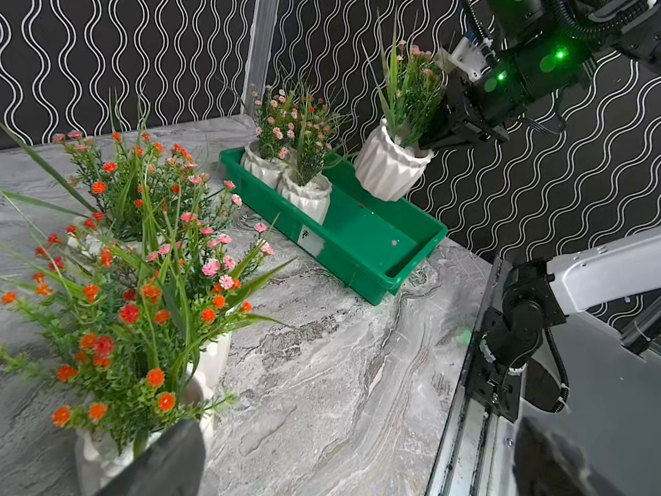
- Find the depth of pixel (x=296, y=408).
- 37.8 centimetres
- What's the distance to pixel (x=478, y=287) from the camera position?
- 65.8 centimetres
- Depth to pixel (x=172, y=279), please.
- 25.1 centimetres
- Need depth of pixel (x=526, y=271) from the camera.
- 46.6 centimetres
